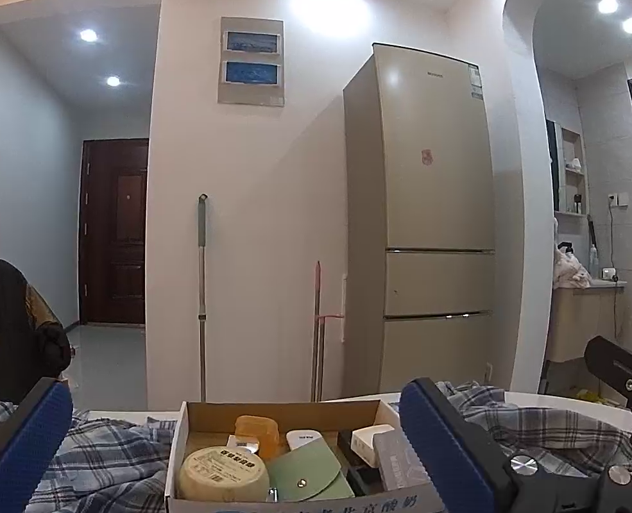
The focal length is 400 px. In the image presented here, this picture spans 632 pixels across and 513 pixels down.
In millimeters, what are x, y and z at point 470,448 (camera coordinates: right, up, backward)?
(38, -44, -80)

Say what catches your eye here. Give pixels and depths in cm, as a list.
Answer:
- mop handle (202, 295): 171.8 cm
- pale green snap pouch (312, 478): 31.0 cm
- round cream-coloured tin (222, 474): 26.3 cm
- orange block (257, 433): 35.0 cm
- grey carton (398, 465): 30.4 cm
- beige fridge (424, 231): 147.1 cm

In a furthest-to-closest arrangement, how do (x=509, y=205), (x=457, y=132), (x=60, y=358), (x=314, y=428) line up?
(x=509, y=205) → (x=457, y=132) → (x=60, y=358) → (x=314, y=428)

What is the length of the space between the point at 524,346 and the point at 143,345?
3075mm

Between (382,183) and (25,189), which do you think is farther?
(25,189)

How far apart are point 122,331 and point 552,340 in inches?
153.40

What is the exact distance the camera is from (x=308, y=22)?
1.868 m

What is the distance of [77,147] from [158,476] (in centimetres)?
453.2

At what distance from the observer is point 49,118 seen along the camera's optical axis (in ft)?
9.497

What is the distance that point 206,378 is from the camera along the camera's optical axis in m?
1.734

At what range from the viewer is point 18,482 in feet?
0.197

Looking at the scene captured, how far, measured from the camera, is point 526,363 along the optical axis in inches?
68.03

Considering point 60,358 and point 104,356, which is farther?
point 104,356

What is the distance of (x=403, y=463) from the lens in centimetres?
30.5

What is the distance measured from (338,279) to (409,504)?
1.619m

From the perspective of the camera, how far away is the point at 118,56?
2.571 m

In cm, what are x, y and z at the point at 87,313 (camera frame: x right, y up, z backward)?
(-258.1, -66.2, -392.6)

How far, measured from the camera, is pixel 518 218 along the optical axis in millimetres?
1729
